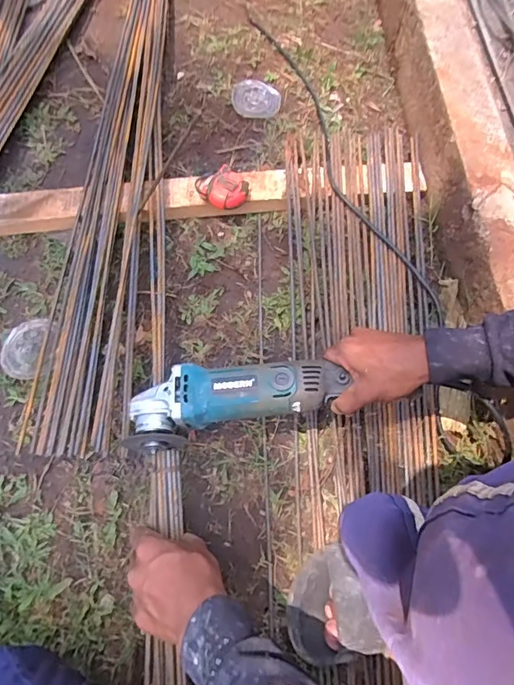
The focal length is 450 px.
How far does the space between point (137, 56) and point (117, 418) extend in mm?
644

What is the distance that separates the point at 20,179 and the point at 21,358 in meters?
0.323

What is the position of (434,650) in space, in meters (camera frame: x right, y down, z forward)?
(0.053, 0.091, 0.145)

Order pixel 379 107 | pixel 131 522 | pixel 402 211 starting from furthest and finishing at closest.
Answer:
1. pixel 379 107
2. pixel 402 211
3. pixel 131 522

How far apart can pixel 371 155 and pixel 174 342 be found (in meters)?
0.442

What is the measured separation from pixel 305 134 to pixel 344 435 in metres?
0.510

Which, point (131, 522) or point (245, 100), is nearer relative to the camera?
point (131, 522)

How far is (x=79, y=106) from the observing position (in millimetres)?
790

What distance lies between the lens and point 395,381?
0.465 metres

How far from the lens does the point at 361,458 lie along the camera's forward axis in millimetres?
597

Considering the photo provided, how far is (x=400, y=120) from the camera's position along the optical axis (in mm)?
775

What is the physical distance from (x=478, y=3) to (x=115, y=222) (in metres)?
0.817

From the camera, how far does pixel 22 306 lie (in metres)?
0.676

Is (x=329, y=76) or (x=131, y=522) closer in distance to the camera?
(x=131, y=522)

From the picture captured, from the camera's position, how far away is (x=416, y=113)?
2.402 feet

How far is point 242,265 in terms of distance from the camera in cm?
69.8

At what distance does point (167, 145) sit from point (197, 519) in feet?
1.965

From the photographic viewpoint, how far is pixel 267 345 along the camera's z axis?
2.151 feet

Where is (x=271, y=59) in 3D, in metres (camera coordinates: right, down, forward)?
(0.027, -0.539, 0.825)

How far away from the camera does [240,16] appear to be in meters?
0.866

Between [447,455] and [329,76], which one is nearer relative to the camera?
[447,455]

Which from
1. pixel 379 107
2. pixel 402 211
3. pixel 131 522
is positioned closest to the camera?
pixel 131 522

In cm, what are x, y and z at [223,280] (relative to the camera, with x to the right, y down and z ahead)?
(-5.1, -9.6, 68.9)
